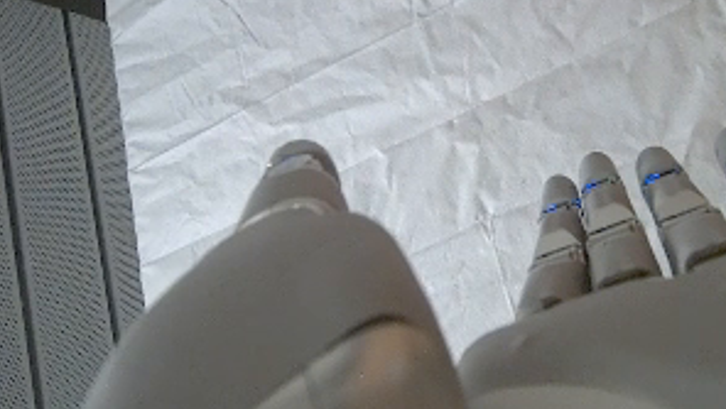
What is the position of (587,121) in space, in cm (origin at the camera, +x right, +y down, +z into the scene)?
(23.7, -8.0, 53.3)

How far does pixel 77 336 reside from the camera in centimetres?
157.6

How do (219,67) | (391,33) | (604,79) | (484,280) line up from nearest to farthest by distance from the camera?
(604,79)
(484,280)
(391,33)
(219,67)

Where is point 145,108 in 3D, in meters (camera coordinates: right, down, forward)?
(-0.294, -0.129, 0.850)

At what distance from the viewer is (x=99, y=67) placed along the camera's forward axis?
5.882ft

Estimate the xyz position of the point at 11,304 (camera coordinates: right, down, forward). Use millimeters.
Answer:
(-764, 197, 1471)

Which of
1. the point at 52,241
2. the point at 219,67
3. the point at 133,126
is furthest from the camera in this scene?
the point at 52,241

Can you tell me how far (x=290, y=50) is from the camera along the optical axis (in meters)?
0.724

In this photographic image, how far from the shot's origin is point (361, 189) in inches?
26.35

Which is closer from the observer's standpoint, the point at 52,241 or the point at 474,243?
the point at 474,243

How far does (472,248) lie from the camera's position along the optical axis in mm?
595

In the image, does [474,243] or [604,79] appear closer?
[604,79]

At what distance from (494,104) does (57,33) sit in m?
1.527

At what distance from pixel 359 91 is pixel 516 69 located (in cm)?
19.7

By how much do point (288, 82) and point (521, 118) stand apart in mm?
311

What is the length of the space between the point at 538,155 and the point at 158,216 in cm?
53.1

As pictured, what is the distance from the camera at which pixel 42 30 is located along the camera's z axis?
1.682 meters

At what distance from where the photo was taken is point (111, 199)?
173.6 centimetres

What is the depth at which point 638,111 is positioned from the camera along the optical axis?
19.97 inches

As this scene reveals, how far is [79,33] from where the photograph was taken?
1.771 metres

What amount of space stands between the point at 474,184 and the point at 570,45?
0.176 m

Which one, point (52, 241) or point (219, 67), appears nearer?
point (219, 67)

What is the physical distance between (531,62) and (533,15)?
4.8 cm
